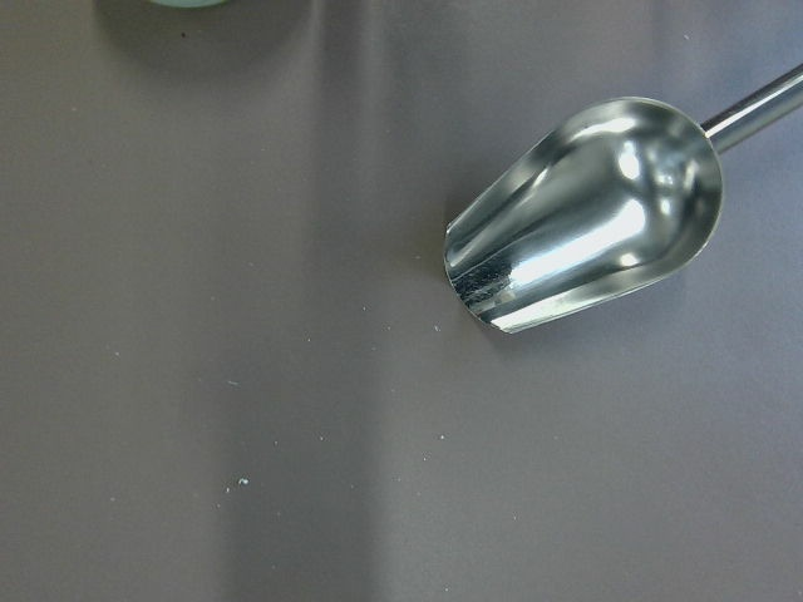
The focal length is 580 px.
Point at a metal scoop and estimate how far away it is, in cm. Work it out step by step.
Location: (584, 215)
Edge pixels: (596, 106), (670, 273)
Apparent size = √((670 − 596)² + (273 − 106)²) = 183 px
Real size ≈ 9.5 cm
Distance = focal length × real size ÷ apparent size = 580 × 9.5 ÷ 183 = 30.1 cm
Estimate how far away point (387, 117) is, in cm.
34.6
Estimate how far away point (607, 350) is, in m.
0.335
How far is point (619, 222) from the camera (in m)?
0.314
